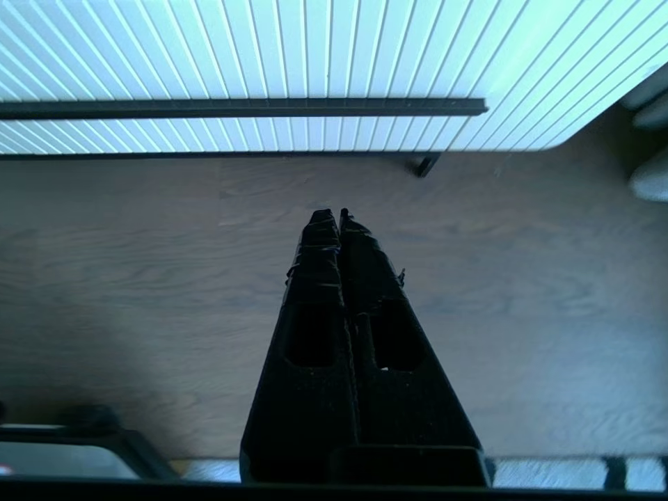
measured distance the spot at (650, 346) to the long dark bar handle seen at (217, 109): 71 centimeters
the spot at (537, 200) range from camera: 75 centimeters
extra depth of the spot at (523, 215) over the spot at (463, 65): 32 centimeters
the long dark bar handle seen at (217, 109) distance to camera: 48 centimeters
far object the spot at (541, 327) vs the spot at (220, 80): the spot at (541, 327)
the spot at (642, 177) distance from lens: 74 centimeters
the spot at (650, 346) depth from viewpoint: 72 centimeters
